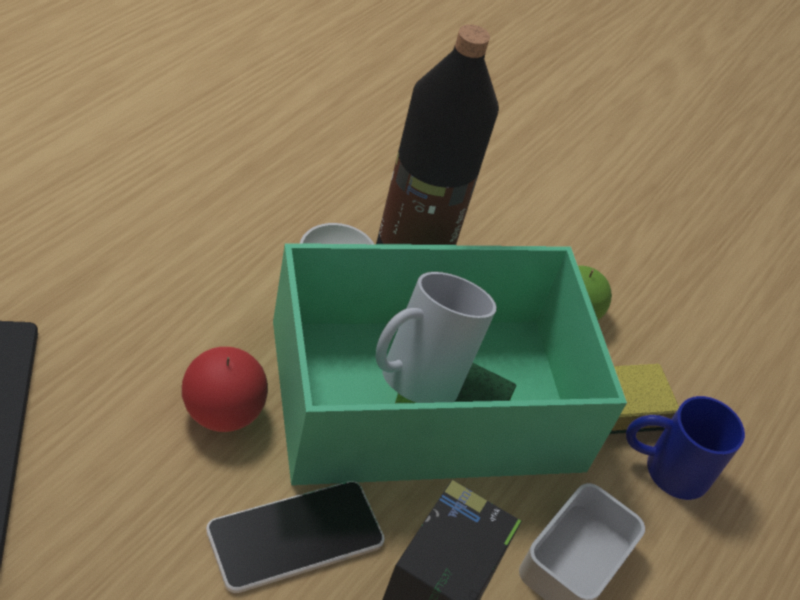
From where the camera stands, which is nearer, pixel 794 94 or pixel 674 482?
pixel 674 482

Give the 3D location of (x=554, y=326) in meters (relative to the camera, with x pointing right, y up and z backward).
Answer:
(0.165, -0.028, -1.155)

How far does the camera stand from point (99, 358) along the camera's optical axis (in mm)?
1071

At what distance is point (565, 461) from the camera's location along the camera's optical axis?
3.493 ft

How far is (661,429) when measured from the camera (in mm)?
1140

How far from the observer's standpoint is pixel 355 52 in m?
1.48

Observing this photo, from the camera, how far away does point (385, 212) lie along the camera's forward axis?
117.4 centimetres

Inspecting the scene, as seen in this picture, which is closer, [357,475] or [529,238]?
[357,475]

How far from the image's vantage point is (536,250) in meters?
1.11

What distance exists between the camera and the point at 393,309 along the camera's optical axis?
115.0cm

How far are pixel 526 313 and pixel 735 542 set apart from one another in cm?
32.1

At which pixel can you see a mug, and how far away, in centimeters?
(682, 455), 104.8 centimeters

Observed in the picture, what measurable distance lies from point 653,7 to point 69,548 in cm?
123.8

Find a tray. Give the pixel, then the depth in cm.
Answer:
(581,546), 102.7 cm

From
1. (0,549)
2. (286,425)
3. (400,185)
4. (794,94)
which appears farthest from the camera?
(794,94)

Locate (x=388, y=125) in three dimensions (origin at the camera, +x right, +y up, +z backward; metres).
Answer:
(-0.015, 0.225, -1.393)

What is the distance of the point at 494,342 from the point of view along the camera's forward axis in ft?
3.86

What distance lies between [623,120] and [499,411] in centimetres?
66.3

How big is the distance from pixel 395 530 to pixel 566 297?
305mm
